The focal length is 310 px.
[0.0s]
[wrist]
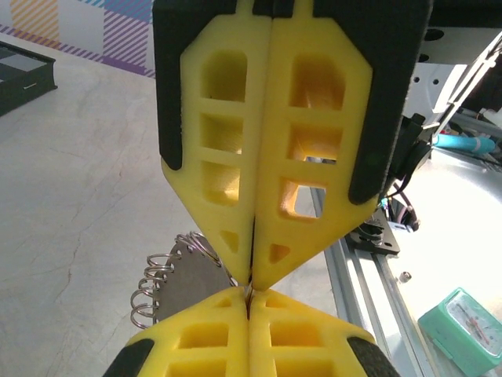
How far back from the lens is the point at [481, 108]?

114.6 centimetres

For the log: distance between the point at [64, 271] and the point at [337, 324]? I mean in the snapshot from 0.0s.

24.2 centimetres

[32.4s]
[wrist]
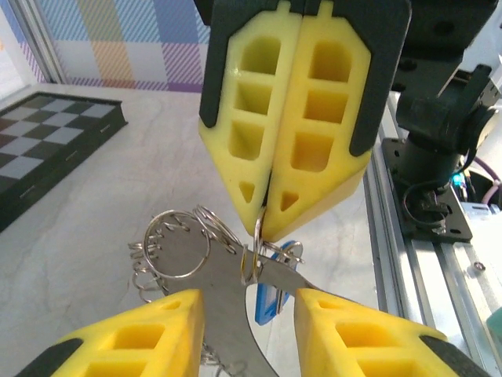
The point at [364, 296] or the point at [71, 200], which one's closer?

the point at [364, 296]

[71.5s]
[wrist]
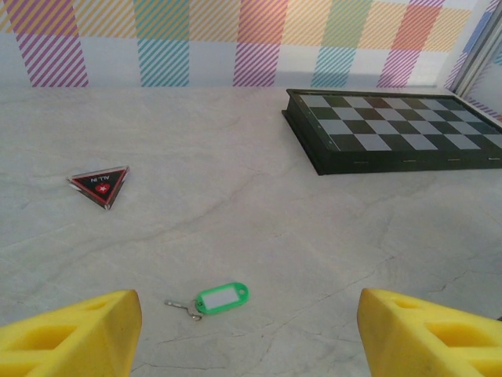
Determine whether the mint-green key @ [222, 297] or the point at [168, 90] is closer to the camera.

the mint-green key @ [222, 297]

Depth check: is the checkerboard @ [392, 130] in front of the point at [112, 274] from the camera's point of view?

no

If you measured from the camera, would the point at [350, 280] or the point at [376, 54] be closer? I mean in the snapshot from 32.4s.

the point at [376, 54]

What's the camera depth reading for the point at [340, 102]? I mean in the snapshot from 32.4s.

8.1 centimetres

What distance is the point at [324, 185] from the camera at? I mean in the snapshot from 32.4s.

8.2 centimetres

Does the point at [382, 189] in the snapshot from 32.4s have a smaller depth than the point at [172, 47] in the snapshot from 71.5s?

yes

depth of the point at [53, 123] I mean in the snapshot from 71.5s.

43.5 centimetres

